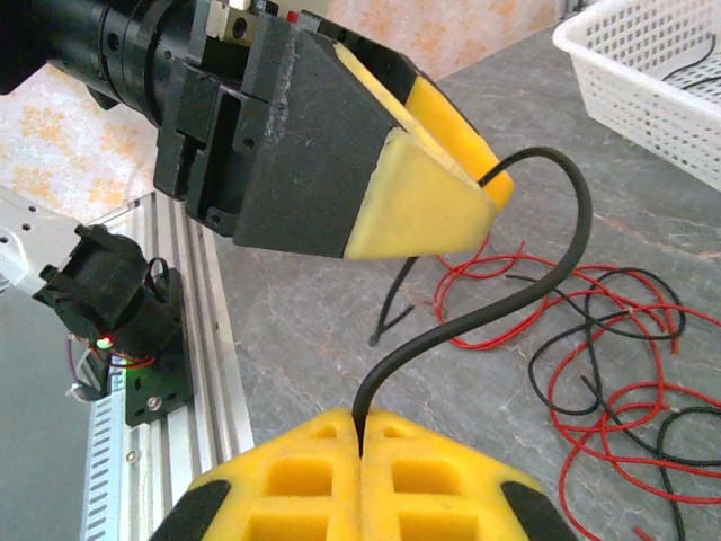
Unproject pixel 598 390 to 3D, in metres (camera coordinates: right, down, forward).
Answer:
(0.173, 0.092, 0.324)

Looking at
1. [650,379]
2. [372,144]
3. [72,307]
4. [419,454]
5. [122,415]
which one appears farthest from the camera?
[122,415]

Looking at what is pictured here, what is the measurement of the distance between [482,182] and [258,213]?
3.90 inches

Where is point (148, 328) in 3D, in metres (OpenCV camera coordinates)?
(-0.220, 0.063, 0.445)

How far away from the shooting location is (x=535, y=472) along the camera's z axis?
0.308 metres

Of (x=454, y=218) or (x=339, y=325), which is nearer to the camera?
(x=454, y=218)

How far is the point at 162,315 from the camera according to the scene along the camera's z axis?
46.2cm

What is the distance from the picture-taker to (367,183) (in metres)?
0.107

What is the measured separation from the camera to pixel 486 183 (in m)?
0.178

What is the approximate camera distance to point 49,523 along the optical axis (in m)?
0.398

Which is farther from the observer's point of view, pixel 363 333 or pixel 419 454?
pixel 363 333

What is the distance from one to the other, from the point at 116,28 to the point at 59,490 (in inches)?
17.44

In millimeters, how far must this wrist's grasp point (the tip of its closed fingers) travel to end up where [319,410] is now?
309

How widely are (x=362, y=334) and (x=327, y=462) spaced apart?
355mm

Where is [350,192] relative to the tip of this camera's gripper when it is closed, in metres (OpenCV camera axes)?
(-0.004, -0.054, 0.015)

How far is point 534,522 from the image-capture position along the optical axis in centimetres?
5.5

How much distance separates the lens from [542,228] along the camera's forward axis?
1.443 feet

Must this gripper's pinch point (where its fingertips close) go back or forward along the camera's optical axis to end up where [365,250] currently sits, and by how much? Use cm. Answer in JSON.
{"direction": "forward", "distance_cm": 1.9}

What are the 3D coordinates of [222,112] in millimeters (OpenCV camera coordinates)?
(-39, -43, 121)

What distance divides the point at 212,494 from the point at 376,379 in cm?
3.7

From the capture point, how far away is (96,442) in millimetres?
436

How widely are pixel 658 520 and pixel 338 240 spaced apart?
29.7cm

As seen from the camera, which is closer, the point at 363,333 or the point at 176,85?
the point at 176,85

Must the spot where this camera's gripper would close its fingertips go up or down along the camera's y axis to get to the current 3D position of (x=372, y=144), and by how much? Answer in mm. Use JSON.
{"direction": "up", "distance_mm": 64}

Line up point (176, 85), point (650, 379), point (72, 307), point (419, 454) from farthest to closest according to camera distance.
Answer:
point (72, 307) → point (650, 379) → point (176, 85) → point (419, 454)

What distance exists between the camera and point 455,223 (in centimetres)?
11.7

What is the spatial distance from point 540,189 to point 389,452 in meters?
0.455
